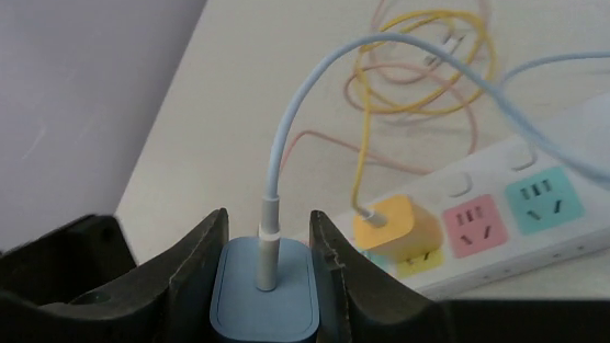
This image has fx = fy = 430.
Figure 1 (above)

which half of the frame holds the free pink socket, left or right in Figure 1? Right
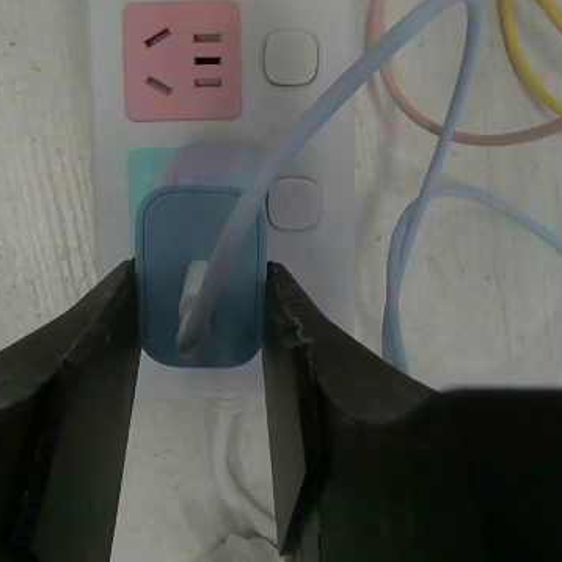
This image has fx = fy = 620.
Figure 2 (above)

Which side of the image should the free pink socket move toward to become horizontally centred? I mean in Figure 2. Right
